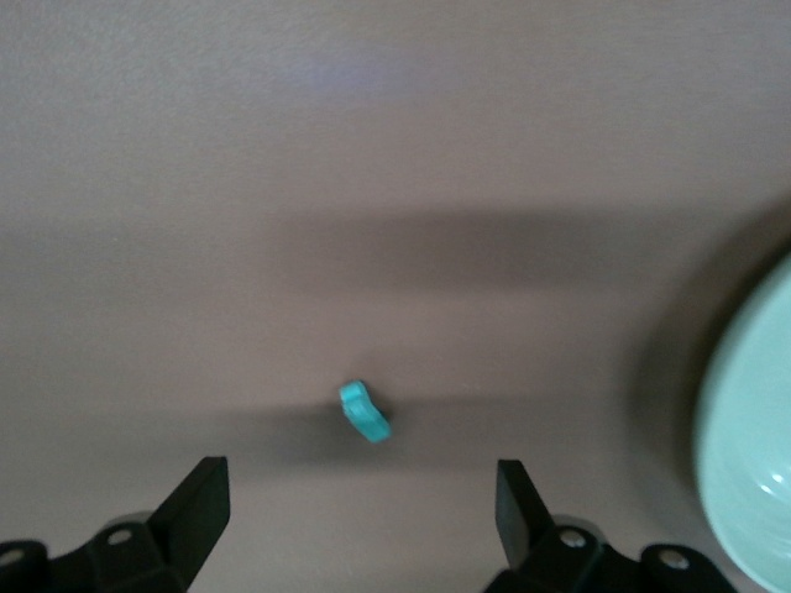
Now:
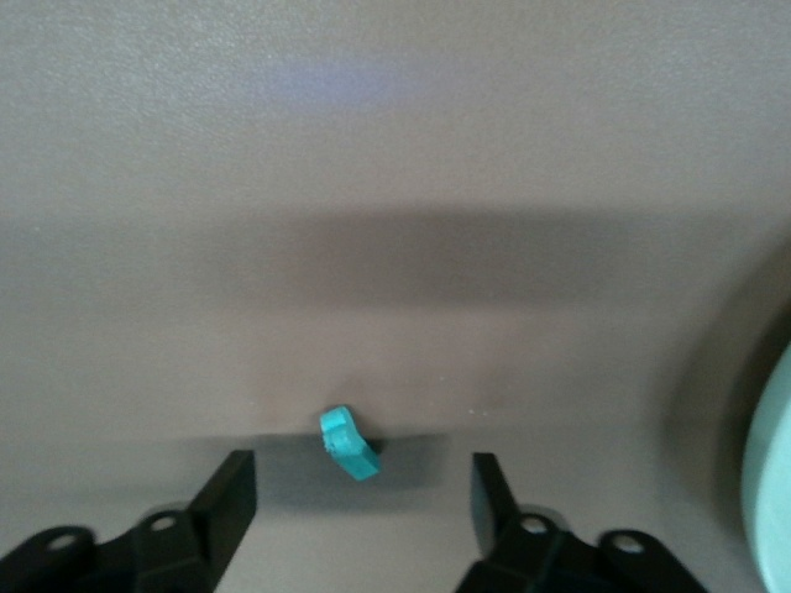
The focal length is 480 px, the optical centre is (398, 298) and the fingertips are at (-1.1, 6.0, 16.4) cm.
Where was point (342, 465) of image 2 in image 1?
[358, 428]
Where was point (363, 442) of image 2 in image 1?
[377, 411]
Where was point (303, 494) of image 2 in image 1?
[325, 453]
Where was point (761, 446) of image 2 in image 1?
[707, 409]
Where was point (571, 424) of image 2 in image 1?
[551, 395]
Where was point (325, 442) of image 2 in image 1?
[344, 410]
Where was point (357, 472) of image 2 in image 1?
[372, 435]
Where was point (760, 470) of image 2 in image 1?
[706, 430]
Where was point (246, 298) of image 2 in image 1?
[278, 292]
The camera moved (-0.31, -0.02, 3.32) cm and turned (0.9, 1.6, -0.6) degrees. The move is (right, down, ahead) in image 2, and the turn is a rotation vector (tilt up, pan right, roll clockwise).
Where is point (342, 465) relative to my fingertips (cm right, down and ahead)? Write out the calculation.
Match in image 1: (358, 428)
Lens distortion: small
Corrected for the turn = (358, 428) rotated by (-0.9, -1.6, 0.6) degrees = (343, 436)
Shift in y = 436 - 465 = -29 px
Pixels from centre = 436 - 298 = 138 px
Depth = (focal length * move down - pixels from centre * move ahead) / shift = (480 * (-0.02) - 138 * 3.32) / (-29) = (-9.6 - 458.16) / (-29) = -467.76 / (-29) = 16.1 cm
Right of the camera = (x - centre x) * depth / focal length = (342 - 398) * 16.1 / 480 = -1.9 cm
Down from the camera = (y - centre y) * depth / focal length = (465 - 298) * 16.1 / 480 = 5.6 cm
From the fingertips = (right, down, depth) - fingertips = (-1.9, 5.6, 16.1) - (-1.1, 6.0, 16.4) = (-0.8, -0.4, -0.3) cm
If I closed now, would that point be between the fingertips? yes
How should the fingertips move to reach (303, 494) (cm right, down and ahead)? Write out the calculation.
Match in image 1: (325, 453)
Lens distortion: small
Corrected for the turn = (325, 453) rotated by (-0.9, -1.6, 0.6) degrees = (309, 461)
Shift in y = 461 - 494 = -33 px
Pixels from centre = 461 - 298 = 163 px
Depth = (focal length * move down - pixels from centre * move ahead) / shift = (480 * (-0.02) - 163 * 3.32) / (-33) = (-9.6 - 541.16) / (-33) = -550.76 / (-33) = 16.7 cm
Right of the camera = (x - centre x) * depth / focal length = (303 - 398) * 16.7 / 480 = -3.3 cm
Down from the camera = (y - centre y) * depth / focal length = (494 - 298) * 16.7 / 480 = 6.8 cm
From the fingertips = (right, down, depth) - fingertips = (-3.3, 6.8, 16.7) - (-1.1, 6.0, 16.4) = (-2.2, 0.8, 0.3) cm
If I closed now, would that point be between the fingertips? maybe
